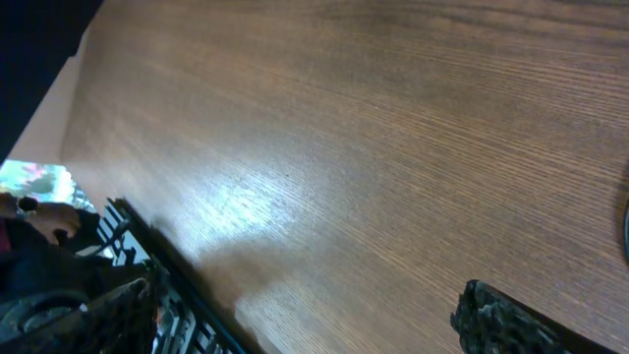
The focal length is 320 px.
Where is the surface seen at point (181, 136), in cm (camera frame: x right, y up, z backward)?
(-17.5, 5.4, -42.7)

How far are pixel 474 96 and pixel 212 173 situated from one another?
282 mm

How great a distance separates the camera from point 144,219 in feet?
1.52

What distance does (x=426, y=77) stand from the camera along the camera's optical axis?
23.2 cm

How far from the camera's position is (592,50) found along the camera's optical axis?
6.94 inches

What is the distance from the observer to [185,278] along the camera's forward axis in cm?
38.3

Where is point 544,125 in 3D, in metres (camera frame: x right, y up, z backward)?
(0.137, 0.030, -0.186)

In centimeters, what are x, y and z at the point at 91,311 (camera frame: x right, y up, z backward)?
(-4.7, -2.9, -6.8)

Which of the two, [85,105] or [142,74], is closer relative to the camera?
[142,74]

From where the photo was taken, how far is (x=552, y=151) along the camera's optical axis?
182 millimetres

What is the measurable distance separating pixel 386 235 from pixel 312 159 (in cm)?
9.5

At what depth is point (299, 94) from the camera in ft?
1.00

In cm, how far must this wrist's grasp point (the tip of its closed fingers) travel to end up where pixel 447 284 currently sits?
15.0

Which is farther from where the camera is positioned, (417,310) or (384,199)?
(384,199)

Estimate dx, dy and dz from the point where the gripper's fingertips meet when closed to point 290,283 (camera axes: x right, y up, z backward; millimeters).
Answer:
(-19, -62, -193)

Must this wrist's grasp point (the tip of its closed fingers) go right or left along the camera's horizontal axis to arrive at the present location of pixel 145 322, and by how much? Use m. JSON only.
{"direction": "left", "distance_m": 0.046}

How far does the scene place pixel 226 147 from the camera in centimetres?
36.4

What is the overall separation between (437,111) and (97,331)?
22.1 centimetres

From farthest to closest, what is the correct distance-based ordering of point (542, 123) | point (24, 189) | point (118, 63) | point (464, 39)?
1. point (24, 189)
2. point (118, 63)
3. point (464, 39)
4. point (542, 123)

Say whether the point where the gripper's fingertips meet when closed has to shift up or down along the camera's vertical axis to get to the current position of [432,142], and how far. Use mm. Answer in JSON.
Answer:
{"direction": "up", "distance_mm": 59}

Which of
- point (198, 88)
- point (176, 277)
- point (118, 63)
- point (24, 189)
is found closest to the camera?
point (176, 277)

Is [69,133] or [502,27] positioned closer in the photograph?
[502,27]

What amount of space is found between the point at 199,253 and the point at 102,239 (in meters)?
0.23

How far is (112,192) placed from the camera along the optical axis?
1.790 ft

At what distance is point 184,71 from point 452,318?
16.87 inches

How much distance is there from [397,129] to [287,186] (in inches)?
4.57

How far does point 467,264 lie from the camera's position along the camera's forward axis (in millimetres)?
203
